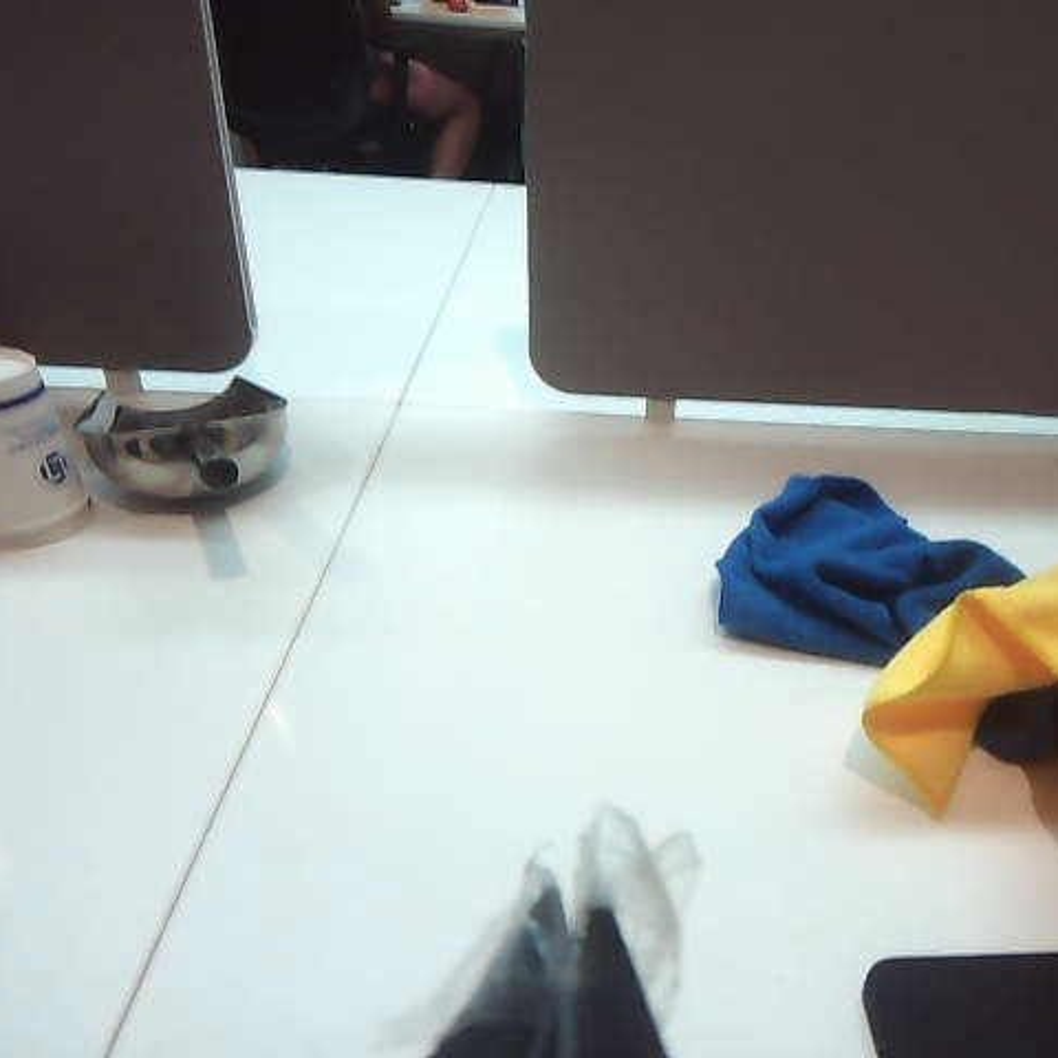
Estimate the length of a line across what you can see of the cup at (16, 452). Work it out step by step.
True span ≈ 11.1 cm
Edges: (6, 349), (25, 544)
Span in the image = √((25 - 6)² + (544 - 349)²) = 196 px
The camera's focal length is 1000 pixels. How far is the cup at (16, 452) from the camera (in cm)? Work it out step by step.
Depth = focal length · true span / span in the image = 1000 · 11.1 / 196 = 56.6 cm
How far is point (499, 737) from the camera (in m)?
0.472
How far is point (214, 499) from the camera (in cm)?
63.6
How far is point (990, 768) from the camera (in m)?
0.476
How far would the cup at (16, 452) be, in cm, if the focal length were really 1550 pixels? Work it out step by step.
Depth = focal length · true span / span in the image = 1550 · 11.1 / 196 = 87.8 cm
